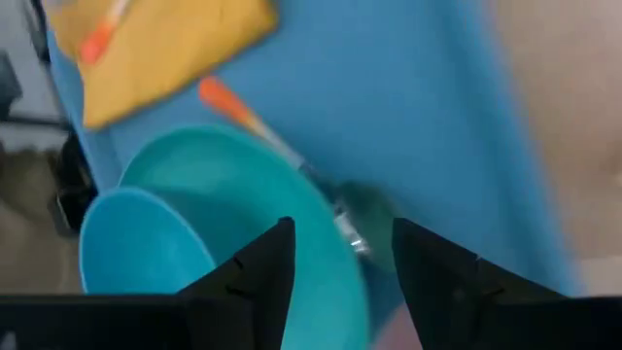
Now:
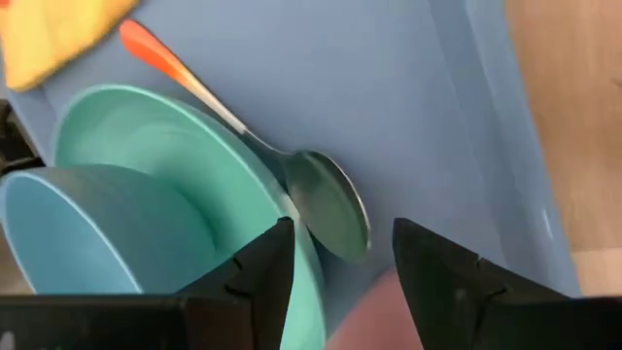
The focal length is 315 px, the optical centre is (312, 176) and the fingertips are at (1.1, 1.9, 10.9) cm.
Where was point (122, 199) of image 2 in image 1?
[195, 216]
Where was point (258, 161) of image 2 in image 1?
[311, 187]
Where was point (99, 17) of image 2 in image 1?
[184, 74]
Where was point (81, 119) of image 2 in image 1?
[158, 151]
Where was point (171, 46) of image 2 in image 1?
[244, 98]
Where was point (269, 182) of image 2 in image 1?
[321, 205]
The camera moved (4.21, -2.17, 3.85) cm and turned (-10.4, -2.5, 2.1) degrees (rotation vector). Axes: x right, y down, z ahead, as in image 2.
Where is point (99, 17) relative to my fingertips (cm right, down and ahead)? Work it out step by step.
In image 1: (184, 74)
Lens distortion: small
With the camera's turn undone = (184, 74) rotated by (10.4, 2.5, -2.1) degrees = (186, 14)
Disparity in x = 186 − 99 = 87 px
Pixels from centre = 186 − 312 = -126 px
Depth = (focal length × move right − pixels from centre × move ahead) ÷ disparity = (315 × 4.21 − (-126) × 3.85) ÷ 87 = (1326.15 − (-485.1)) ÷ 87 = 1811.25 ÷ 87 = 20.8 cm
Right of the camera ≈ -14.2 cm
Down from the camera ≈ -10.6 cm
Offset = (right, down, depth) − fingertips = (-14.2, -10.6, 20.8) − (1.1, 1.9, 10.9) = (-15.3, -12.5, 9.9) cm
Between the fingers? no
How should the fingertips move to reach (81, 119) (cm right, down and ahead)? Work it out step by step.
In image 1: (158, 151)
Lens distortion: small
With the camera's turn undone = (158, 151) rotated by (10.4, 2.5, -2.1) degrees = (169, 99)
Disparity in x = 169 − 81 = 88 px
Pixels from centre = 169 − 312 = -143 px
Depth = (focal length × move right − pixels from centre × move ahead) ÷ disparity = (315 × 4.21 − (-143) × 3.85) ÷ 88 = (1326.15 − (-550.55)) ÷ 88 = 1876.7 ÷ 88 = 21.3 cm
Right of the camera ≈ -15.8 cm
Down from the camera ≈ -4.0 cm
Offset = (right, down, depth) − fingertips = (-15.8, -4.0, 21.3) − (1.1, 1.9, 10.9) = (-16.9, -5.9, 10.4) cm
Between the fingers? no
